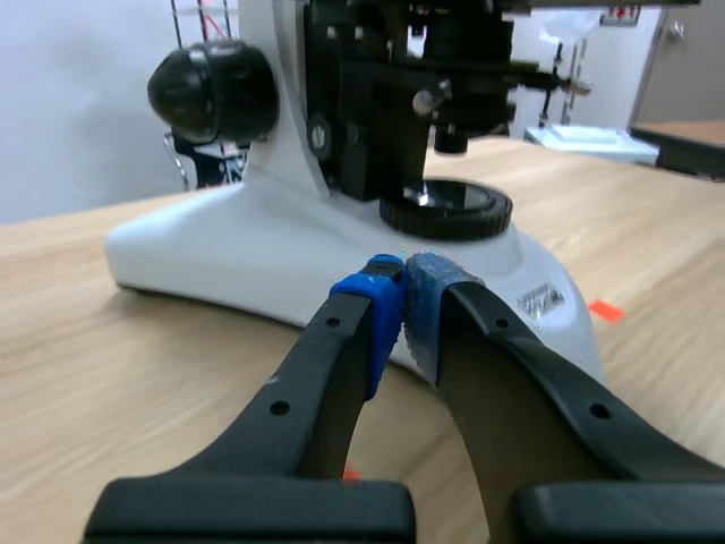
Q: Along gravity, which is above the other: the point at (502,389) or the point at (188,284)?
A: The point at (502,389) is higher.
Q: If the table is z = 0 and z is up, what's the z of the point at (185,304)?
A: It's 0.0 cm up.
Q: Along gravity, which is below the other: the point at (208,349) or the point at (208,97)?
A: It's the point at (208,349).
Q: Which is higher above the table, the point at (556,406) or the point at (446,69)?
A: The point at (446,69) is higher.
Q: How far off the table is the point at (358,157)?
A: Its height is 10.0 cm.
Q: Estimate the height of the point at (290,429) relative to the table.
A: It's 10.6 cm up.
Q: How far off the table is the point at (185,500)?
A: Its height is 11.6 cm.
